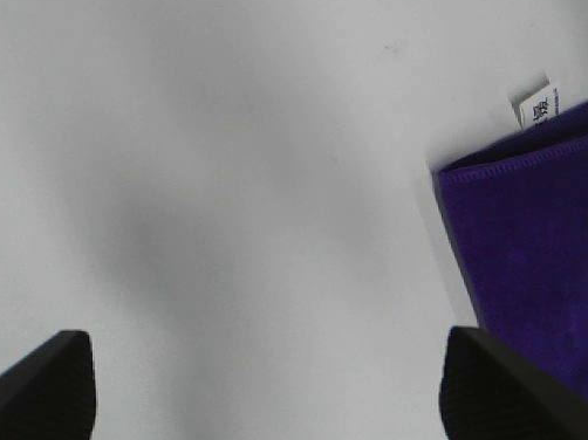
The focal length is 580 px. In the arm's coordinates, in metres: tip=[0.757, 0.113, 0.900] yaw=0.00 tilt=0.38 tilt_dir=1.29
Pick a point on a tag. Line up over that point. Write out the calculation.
Tag: pixel (534, 104)
Spot straight below the gripper: (224, 281)
Gap right in the image ≈ 0.162 m
Gap up in the image ≈ 0.093 m
Image right, in the arm's axes = (cos(yaw), sin(yaw)) = (cos(0.00), sin(0.00)) = (1.000, 0.000)
Image up, in the arm's axes = (-sin(yaw), cos(yaw)) = (0.000, 1.000)
Move = gap right * image right + gap up * image up = 0.162 * (1.000, 0.000) + 0.093 * (0.000, 1.000) = (0.162, 0.093) m
Goal = tip + move = (0.757, 0.113) + (0.162, 0.093) = (0.919, 0.206) m
Distance to move = sqrt(0.162^2 + 0.093^2) = 0.187 m
Lined up to begin with (within 0.02 m)? 0.187 >= 0.02, so no
